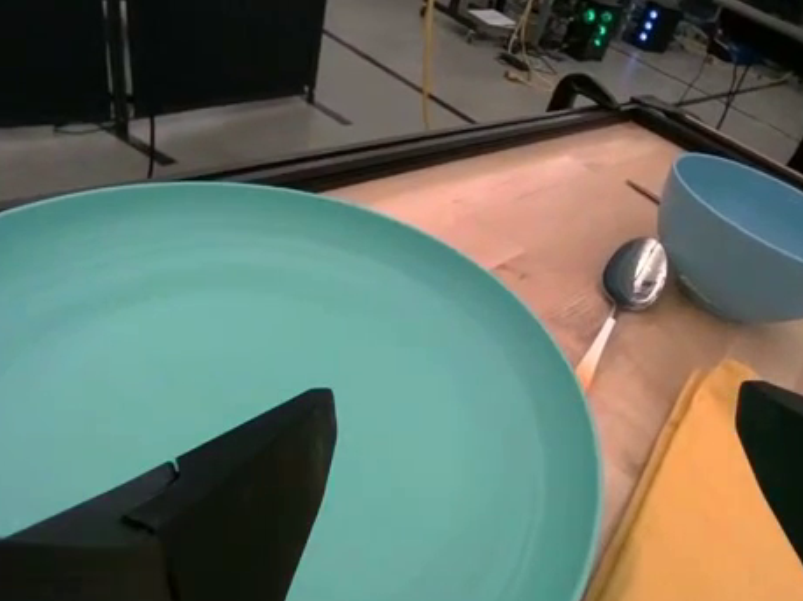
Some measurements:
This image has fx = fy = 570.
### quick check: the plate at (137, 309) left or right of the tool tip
left

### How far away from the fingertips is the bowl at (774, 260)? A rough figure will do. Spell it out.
eleven inches

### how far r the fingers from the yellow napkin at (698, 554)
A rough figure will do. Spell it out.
seven inches

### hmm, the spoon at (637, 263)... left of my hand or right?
right

